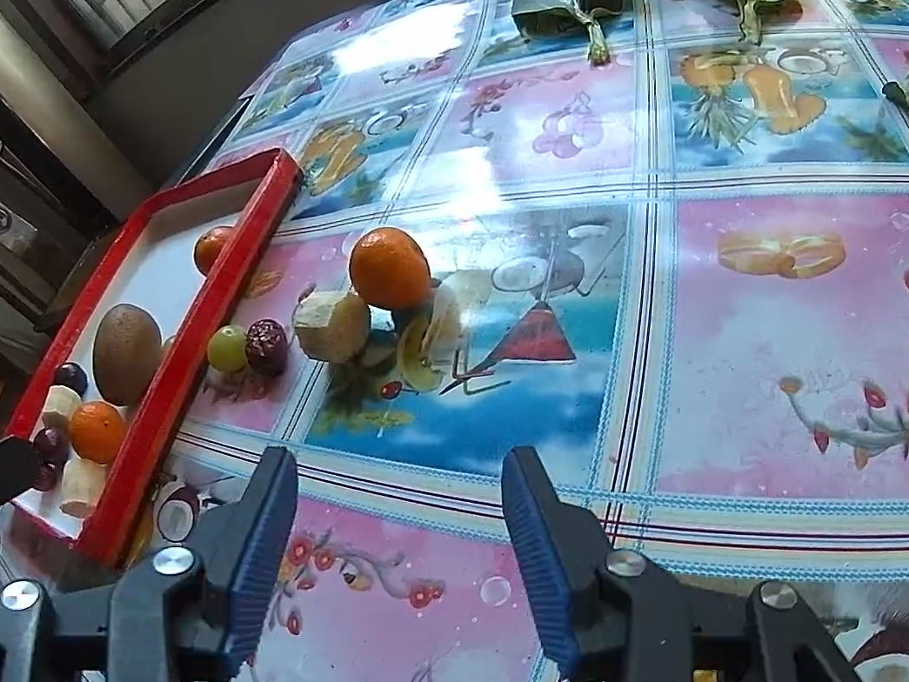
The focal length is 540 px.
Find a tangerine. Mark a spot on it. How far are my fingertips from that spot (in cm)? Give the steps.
Where the fingertips would meet: pixel (401, 474), depth ≈ 12.9 cm
Tangerine: pixel (391, 274), depth ≈ 21.7 cm
Forward = object depth − fingertip depth = 21.7 − 12.9 = 8.8 cm
Right of the fingertips ≈ -0.4 cm
Down from the fingertips ≈ -5.8 cm
Distance = √(forward² + right² + down²) = √(8.8² + (-0.4)² + (-5.8)²) = 10.5 cm
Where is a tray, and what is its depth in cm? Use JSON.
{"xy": [149, 262], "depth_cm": 42.2}
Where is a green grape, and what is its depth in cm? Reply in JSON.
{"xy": [226, 356], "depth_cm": 26.2}
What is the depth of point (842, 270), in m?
0.14
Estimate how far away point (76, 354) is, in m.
0.38
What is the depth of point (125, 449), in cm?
23.2
